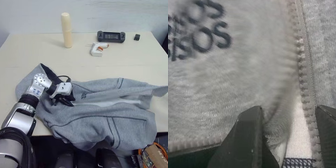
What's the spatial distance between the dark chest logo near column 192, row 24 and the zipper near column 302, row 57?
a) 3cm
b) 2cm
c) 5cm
c) 5cm
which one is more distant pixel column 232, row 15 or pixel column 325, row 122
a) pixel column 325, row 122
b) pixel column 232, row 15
b) pixel column 232, row 15
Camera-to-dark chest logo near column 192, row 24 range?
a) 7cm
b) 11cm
b) 11cm
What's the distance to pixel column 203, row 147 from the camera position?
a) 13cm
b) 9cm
b) 9cm
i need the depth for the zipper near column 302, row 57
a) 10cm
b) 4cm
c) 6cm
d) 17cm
a) 10cm
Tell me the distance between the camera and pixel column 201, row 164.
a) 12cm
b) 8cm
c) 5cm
b) 8cm
